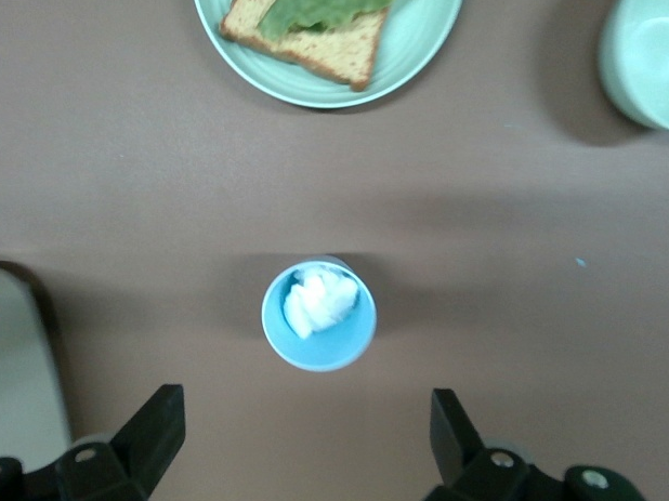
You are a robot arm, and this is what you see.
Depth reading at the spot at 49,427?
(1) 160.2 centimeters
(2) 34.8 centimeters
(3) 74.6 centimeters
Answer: 2
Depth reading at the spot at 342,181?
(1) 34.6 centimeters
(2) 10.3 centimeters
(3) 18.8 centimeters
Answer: 1
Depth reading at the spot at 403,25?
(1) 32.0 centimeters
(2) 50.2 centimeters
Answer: 1
